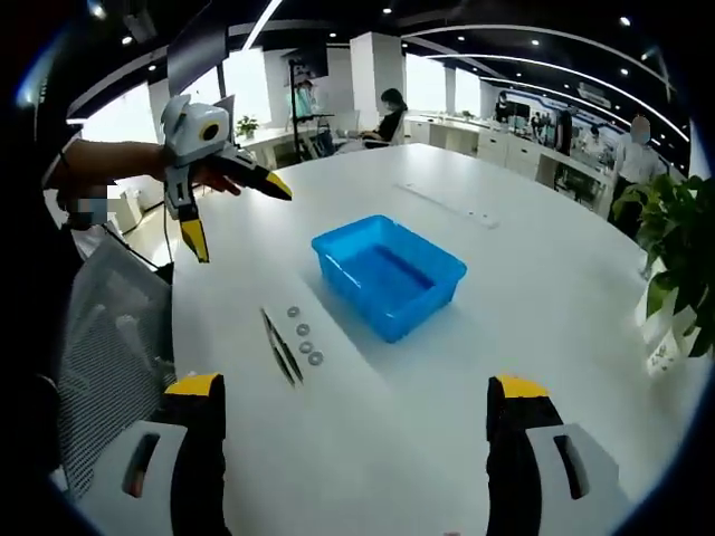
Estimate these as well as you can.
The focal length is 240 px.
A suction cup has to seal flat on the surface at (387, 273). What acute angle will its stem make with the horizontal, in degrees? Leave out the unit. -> 90
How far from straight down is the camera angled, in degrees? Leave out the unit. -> 50
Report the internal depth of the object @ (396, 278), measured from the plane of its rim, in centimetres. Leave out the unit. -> 5.0
